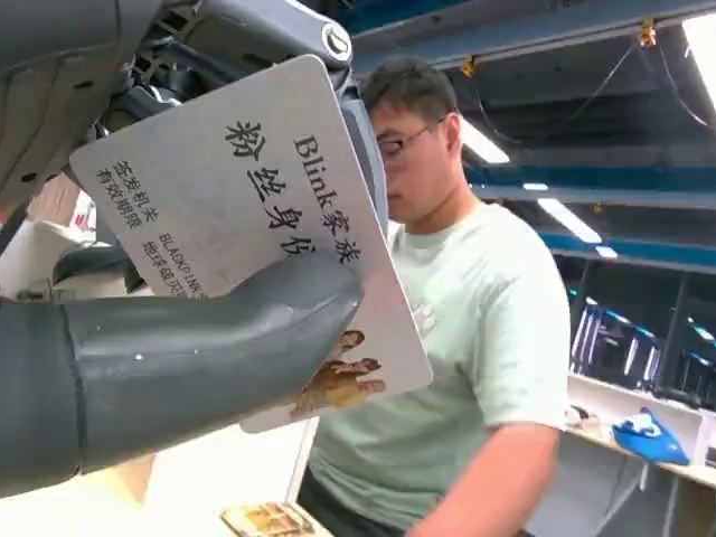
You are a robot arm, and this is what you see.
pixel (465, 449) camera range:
76.8 cm
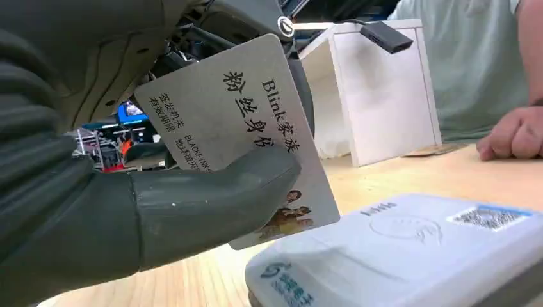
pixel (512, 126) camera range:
32.3 cm
